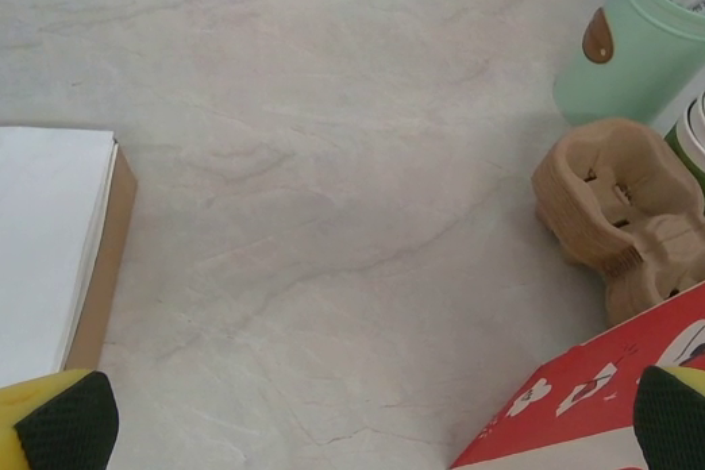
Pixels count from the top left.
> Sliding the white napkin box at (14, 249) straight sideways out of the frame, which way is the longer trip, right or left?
Right
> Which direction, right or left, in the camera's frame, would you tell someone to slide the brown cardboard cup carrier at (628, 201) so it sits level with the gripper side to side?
Left
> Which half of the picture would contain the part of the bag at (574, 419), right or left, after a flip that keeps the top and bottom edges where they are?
Left
